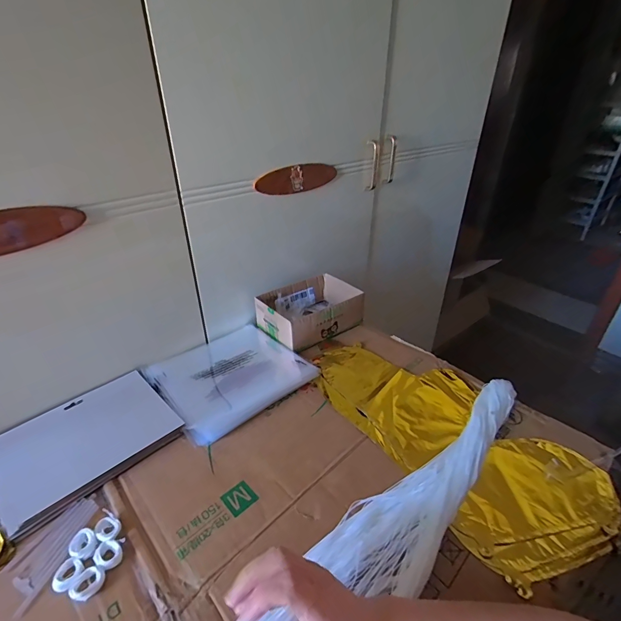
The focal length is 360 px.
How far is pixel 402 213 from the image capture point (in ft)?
4.456

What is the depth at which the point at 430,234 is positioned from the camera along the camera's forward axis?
1.313m

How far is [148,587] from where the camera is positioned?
34.7 centimetres

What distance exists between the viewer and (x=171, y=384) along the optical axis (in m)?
0.572

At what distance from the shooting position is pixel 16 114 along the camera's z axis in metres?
0.577

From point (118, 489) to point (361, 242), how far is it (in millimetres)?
708

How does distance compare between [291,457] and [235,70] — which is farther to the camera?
[235,70]

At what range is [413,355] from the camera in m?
0.664

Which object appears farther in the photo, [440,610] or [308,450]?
[308,450]

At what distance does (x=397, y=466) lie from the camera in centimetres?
46.3

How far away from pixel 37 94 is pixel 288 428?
0.665m

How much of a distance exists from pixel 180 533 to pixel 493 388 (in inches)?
19.02

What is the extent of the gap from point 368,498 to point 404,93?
1256 mm

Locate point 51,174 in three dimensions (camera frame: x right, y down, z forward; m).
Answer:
(-0.451, -0.236, 0.623)

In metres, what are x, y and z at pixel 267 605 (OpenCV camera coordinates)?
(-0.027, 0.186, 0.225)

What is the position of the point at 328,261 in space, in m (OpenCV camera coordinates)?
(0.047, -0.126, 0.927)

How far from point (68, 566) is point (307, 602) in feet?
0.903

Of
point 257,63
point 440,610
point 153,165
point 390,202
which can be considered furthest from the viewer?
point 390,202

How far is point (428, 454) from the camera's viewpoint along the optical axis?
48.1 centimetres

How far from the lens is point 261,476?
17.56 inches

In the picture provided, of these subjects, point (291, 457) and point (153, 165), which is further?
point (153, 165)

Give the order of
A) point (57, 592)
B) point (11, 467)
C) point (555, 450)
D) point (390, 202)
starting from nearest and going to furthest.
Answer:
point (57, 592), point (11, 467), point (555, 450), point (390, 202)

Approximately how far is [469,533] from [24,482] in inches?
20.83
